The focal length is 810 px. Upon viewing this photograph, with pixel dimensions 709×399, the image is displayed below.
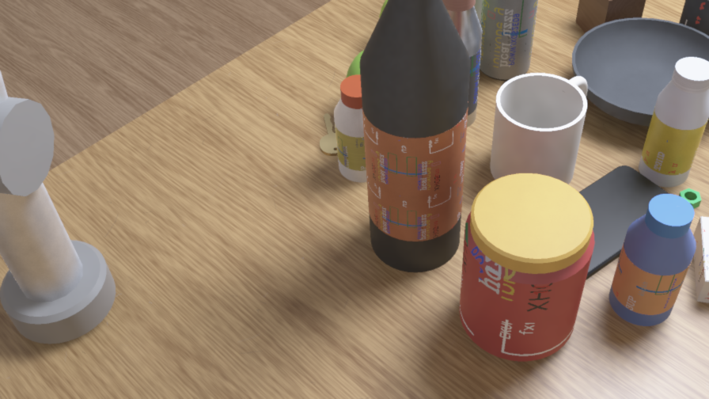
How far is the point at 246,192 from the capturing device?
742 millimetres

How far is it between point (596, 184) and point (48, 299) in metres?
0.463

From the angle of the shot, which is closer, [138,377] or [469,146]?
[138,377]

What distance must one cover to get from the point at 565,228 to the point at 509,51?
12.14 inches

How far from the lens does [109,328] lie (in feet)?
2.126

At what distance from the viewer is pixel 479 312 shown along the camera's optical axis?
1.907 feet

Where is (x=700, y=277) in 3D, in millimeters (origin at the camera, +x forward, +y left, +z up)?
(631, -268, -60)

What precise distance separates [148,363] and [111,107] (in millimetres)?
1344

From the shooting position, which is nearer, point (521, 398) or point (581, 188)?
point (521, 398)

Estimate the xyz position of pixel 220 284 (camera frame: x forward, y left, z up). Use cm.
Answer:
(67.2, 11.1, -7.0)

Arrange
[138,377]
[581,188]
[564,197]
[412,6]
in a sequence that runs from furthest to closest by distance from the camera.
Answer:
[581,188] > [138,377] > [564,197] > [412,6]

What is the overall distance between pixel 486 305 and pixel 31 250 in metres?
0.326

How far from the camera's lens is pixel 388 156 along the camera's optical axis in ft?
1.901

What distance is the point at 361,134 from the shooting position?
699 millimetres

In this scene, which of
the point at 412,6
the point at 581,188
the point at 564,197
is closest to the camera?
the point at 412,6

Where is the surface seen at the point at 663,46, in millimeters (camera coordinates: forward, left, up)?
(823, -312, 155)

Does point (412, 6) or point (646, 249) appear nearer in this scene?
point (412, 6)

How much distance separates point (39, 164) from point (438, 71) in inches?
10.73

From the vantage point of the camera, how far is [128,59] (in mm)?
1981

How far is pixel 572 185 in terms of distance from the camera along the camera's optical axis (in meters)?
0.725

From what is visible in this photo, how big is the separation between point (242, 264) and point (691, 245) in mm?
351

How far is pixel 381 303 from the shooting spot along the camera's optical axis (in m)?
0.650

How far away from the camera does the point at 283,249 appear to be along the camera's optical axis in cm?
69.3
